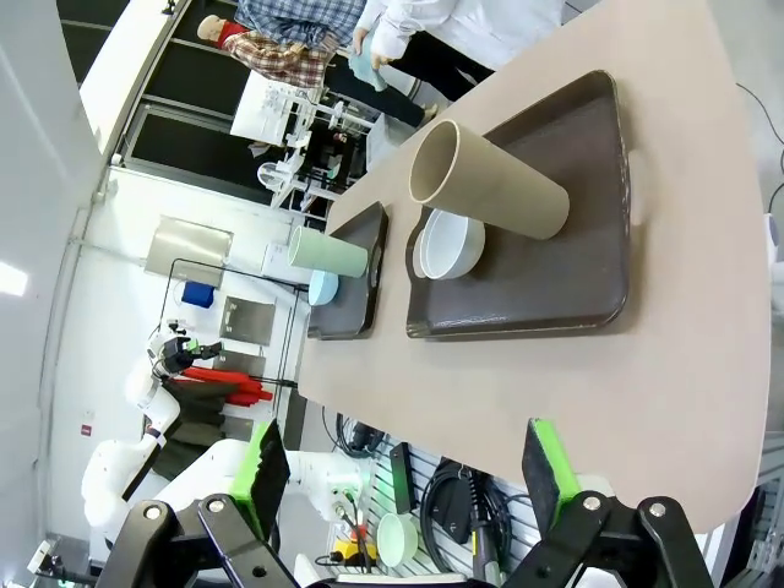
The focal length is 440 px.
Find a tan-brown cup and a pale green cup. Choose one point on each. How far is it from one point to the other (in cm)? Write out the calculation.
Tan-brown cup: pixel (463, 177), depth ≈ 37.6 cm
Pale green cup: pixel (314, 250), depth ≈ 87.9 cm
Difference across the image ≈ 22.7 cm
Depth difference = 87.9 - 37.6 = 50.3 cm
Distance = √(difference across the image² + depth difference²) = √(22.7² + 50.3²) = 55.2 cm
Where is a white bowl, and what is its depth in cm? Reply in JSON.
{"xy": [322, 290], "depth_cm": 103.9}
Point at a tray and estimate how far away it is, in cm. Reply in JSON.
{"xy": [561, 284], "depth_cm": 44.4}
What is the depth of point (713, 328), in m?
0.285
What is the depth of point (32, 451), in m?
2.823
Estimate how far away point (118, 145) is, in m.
3.437
